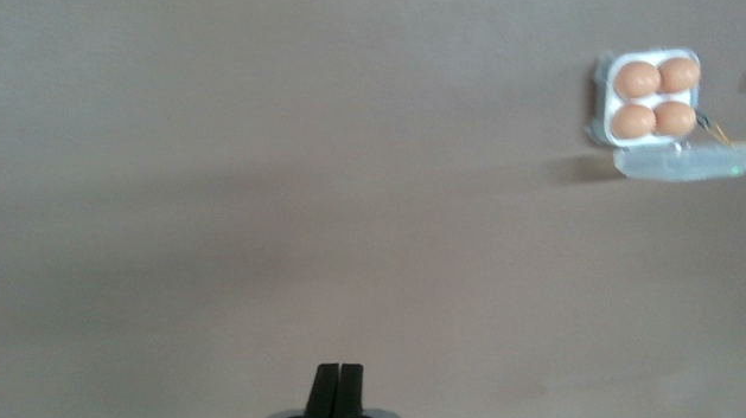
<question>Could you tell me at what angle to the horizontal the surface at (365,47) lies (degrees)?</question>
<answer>0</answer>
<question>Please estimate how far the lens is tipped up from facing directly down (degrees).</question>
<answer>17</answer>
